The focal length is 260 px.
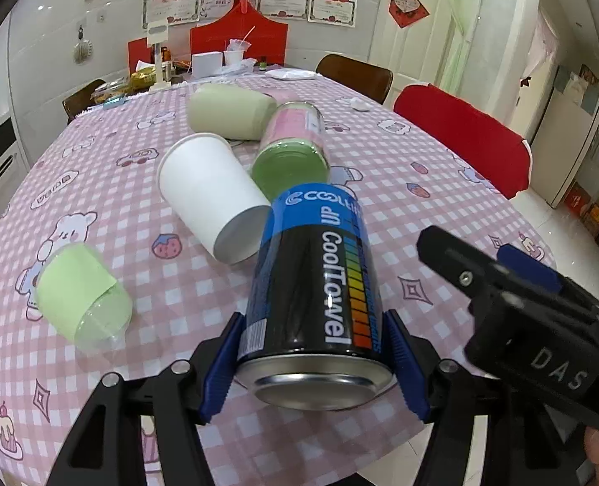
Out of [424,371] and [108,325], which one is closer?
[424,371]

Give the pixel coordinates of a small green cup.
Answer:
(83,300)

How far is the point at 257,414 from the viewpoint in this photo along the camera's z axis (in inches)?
4.52

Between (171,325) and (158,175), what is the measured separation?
11.3 cm

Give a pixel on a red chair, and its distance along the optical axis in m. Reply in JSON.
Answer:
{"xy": [460, 142], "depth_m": 0.537}

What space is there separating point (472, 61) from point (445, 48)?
0.246m

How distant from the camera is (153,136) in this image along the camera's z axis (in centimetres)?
33.8

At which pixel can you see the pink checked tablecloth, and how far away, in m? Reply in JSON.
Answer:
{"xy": [123, 221], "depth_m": 0.205}

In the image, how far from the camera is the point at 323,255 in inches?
4.09

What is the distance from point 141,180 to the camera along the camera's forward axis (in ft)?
0.828

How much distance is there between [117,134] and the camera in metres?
0.352

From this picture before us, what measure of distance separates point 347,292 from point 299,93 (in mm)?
576

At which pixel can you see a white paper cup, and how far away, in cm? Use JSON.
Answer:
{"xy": [210, 196], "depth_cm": 15.5}

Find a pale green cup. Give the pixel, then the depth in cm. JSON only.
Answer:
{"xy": [227, 113], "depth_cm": 28.1}

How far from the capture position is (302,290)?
0.093 metres

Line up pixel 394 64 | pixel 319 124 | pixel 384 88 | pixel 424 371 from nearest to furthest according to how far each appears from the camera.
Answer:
pixel 424 371
pixel 319 124
pixel 384 88
pixel 394 64

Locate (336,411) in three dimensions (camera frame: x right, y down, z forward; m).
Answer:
(0.020, 0.092, 0.119)

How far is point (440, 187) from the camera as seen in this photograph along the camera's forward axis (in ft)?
0.970

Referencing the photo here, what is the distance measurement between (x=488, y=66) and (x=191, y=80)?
2030mm

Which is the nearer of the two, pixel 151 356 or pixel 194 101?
pixel 151 356

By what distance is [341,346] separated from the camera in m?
0.078

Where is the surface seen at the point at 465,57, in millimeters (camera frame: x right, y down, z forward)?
(1280, -1494, 1318)
